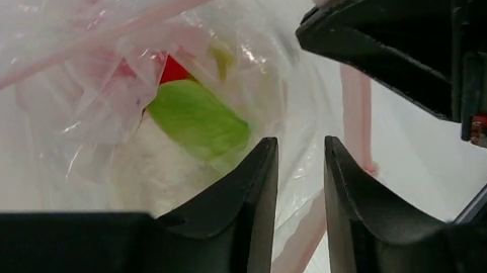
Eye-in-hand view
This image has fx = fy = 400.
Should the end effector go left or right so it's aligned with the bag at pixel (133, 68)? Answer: left
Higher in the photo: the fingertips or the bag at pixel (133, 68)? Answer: the bag at pixel (133, 68)
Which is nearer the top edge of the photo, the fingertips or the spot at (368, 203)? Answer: the fingertips
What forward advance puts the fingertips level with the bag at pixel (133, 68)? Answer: 0.113m
